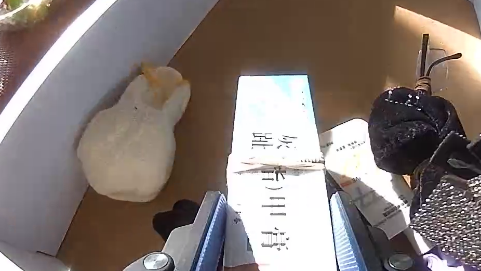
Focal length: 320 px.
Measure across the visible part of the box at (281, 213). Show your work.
Actual size ≈ 3.5 cm
Opposite edges: (228, 214), (329, 213)
Size in pixels = √((329 - 228)² + (214 - 213)²) = 101 px
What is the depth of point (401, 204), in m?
0.18
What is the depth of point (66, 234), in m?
0.18
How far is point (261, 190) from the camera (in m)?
0.11
